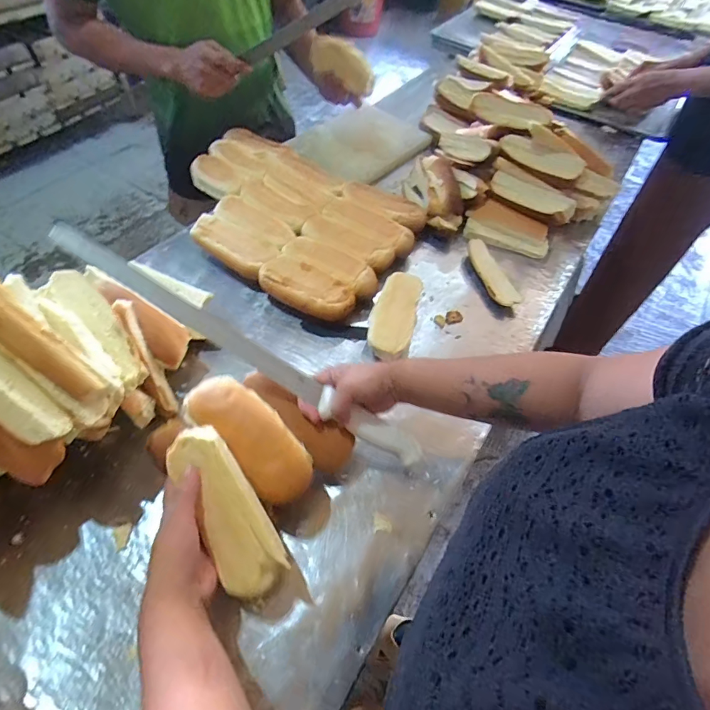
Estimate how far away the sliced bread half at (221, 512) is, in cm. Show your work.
Edges: (184, 429), (267, 594)
Real size ≈ 17.3 cm
Apparent size = √((267 - 184)² + (594 - 429)²) = 185 px
Focal length ≈ 420 px
Depth = focal length × real size / apparent size = 420 × 17.3 / 185 = 39.3 cm
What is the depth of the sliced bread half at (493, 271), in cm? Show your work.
Edges: (468, 241), (513, 308)
Real size ≈ 13.9 cm
Apparent size = √((513 - 468)² + (308 - 241)²) = 81 px
Depth = focal length × real size / apparent size = 420 × 13.9 / 81 = 72.1 cm
